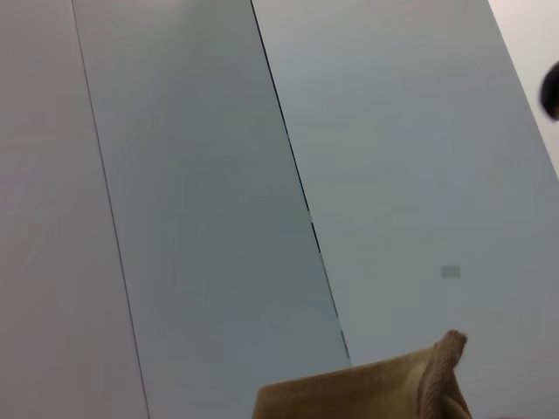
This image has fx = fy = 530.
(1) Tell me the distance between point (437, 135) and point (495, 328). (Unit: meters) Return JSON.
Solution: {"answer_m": 0.305}
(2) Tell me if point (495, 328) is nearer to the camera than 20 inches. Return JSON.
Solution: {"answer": false}
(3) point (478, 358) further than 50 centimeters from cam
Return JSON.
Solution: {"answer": true}
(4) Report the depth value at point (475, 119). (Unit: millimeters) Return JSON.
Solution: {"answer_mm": 834}
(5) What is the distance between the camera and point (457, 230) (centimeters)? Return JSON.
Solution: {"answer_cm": 81.6}
